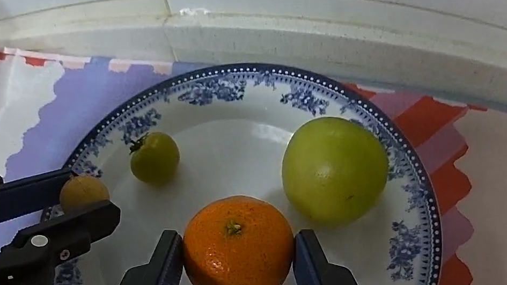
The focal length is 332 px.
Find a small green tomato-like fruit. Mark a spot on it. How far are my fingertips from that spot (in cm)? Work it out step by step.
Where the fingertips would meet: at (240, 240), depth ≈ 12.9 cm
Small green tomato-like fruit: at (155, 157), depth ≈ 17.4 cm
Forward = object depth − fingertip depth = 17.4 − 12.9 = 4.5 cm
Right of the fingertips ≈ -4.5 cm
Down from the fingertips ≈ -3.2 cm
Distance = √(forward² + right² + down²) = √(4.5² + (-4.5)² + (-3.2)²) = 7.1 cm
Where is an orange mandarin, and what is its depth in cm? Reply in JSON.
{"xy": [239, 250], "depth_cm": 10.2}
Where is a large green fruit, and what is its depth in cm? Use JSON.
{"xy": [335, 170], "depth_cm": 13.0}
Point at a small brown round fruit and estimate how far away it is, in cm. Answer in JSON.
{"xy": [83, 191], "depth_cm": 15.0}
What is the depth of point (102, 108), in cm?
23.6
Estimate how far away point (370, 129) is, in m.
0.176
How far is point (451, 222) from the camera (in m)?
0.147
